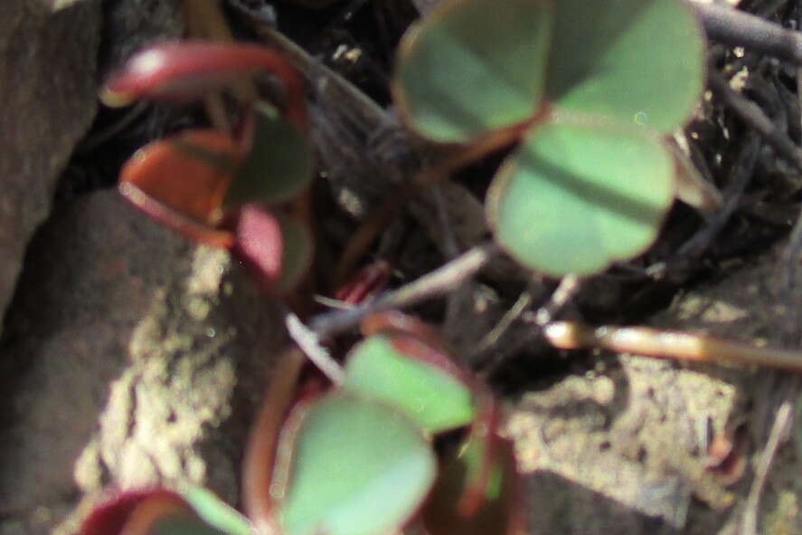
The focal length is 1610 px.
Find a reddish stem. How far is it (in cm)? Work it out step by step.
Position in the image: (419, 186)
Edges: (330, 279), (532, 119)
Size in pixels = sqrt((532 - 330)^2 + (279 - 119)^2) = 258 px
Real size ≈ 1.1 cm
Distance from the camera = focal length * real size / size in pixels = 1610 * 1.1 / 258 = 6.9 cm
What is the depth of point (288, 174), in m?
0.064
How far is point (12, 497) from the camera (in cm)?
6.3
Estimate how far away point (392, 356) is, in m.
0.060
